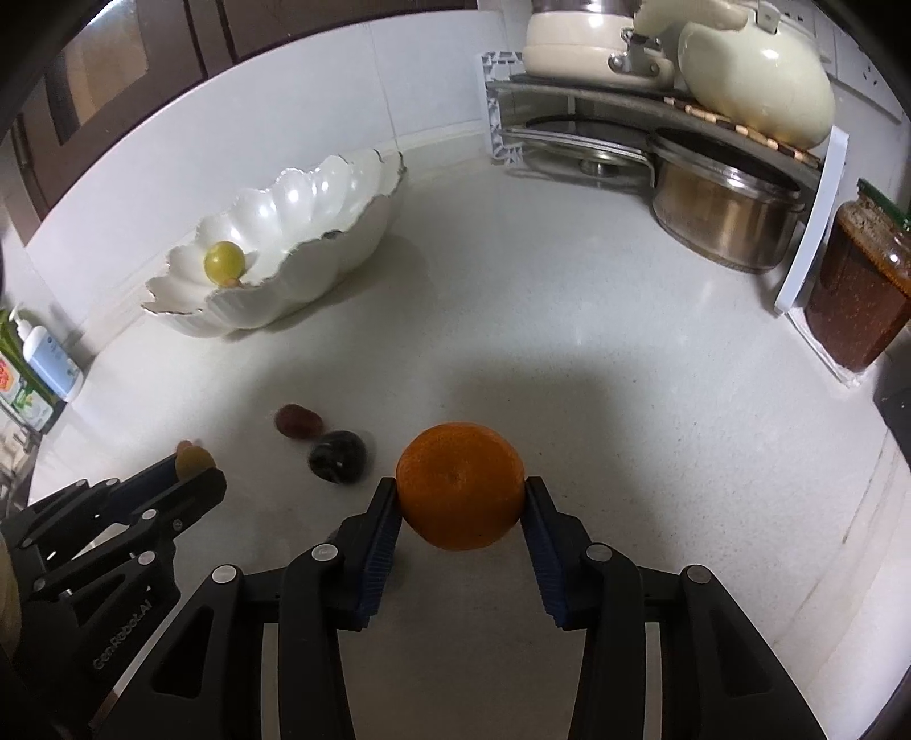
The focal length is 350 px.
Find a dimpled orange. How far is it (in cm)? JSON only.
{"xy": [459, 486], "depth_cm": 10.2}
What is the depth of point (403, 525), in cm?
15.1
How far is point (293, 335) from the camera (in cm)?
24.2
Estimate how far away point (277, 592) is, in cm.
6.4
